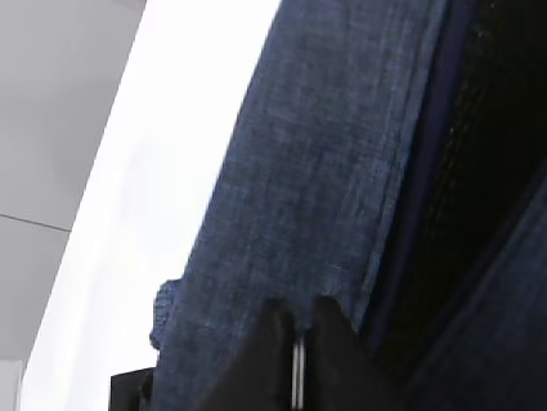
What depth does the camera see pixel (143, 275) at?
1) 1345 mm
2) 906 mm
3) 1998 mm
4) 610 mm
4
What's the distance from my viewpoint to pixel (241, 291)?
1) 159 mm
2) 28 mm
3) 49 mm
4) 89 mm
1
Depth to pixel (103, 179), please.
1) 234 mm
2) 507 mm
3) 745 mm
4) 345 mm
3
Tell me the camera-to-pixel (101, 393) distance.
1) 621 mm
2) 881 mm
1
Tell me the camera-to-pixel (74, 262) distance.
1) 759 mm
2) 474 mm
1
